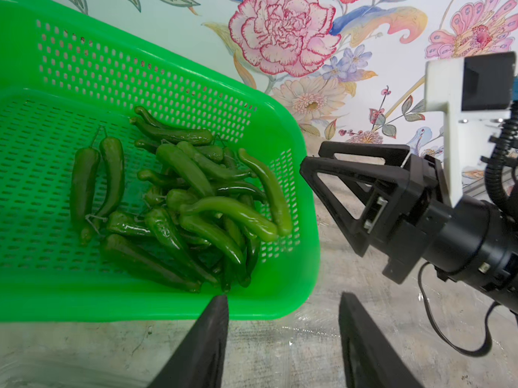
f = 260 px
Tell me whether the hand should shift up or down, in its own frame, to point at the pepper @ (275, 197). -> down
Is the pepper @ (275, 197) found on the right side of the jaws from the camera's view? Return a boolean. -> false
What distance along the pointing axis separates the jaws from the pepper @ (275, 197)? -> 18.1 cm
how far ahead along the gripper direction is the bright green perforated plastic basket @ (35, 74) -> 23.1 cm
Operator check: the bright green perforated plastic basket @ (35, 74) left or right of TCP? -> left
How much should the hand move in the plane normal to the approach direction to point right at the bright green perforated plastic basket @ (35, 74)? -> left: 27.6 cm, then up: 4.6 cm
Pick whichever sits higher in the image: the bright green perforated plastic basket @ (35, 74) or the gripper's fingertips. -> the bright green perforated plastic basket @ (35, 74)
